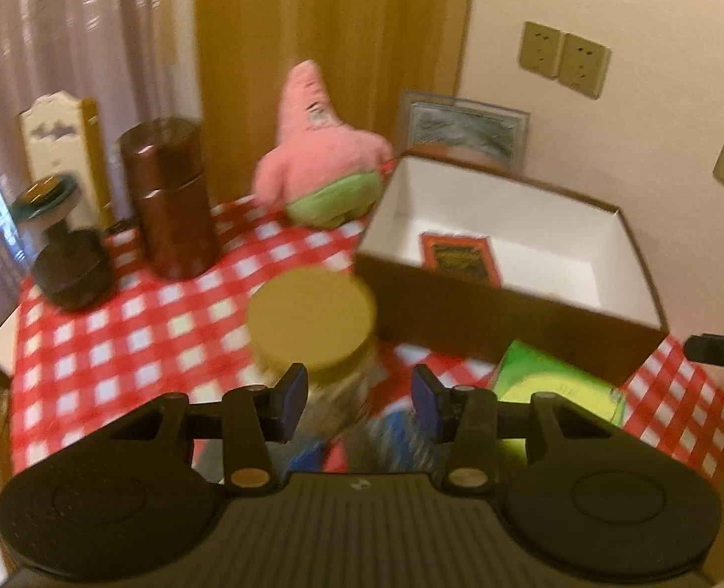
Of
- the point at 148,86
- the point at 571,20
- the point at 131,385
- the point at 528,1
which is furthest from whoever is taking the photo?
the point at 148,86

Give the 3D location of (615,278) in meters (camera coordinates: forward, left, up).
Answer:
(0.433, -0.353, 0.019)

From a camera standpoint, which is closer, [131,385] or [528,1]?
[131,385]

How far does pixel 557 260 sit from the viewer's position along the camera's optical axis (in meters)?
0.529

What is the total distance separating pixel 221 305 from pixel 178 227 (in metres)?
0.110

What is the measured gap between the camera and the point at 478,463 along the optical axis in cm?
6.4

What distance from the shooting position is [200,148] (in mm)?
386

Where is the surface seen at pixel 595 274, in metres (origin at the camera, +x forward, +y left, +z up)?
(0.504, -0.367, 0.028)

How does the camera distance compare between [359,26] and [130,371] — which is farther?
[359,26]

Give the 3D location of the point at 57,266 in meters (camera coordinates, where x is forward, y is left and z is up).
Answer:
(0.354, 0.385, 0.031)

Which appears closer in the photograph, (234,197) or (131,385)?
(131,385)

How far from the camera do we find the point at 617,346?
31.7 centimetres

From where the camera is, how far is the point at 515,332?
34.6cm

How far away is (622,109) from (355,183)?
0.426 metres

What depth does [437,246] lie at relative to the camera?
0.529m

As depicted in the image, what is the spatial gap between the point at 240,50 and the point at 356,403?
0.487 metres

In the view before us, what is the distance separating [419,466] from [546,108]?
58.3 cm

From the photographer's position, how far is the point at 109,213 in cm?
72.8

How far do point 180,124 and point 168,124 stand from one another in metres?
0.017

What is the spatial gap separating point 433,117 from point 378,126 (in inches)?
5.15

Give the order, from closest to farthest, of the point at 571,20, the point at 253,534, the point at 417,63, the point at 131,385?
the point at 253,534 → the point at 131,385 → the point at 571,20 → the point at 417,63

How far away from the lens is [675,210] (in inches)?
15.09

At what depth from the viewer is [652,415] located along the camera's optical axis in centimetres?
34.2
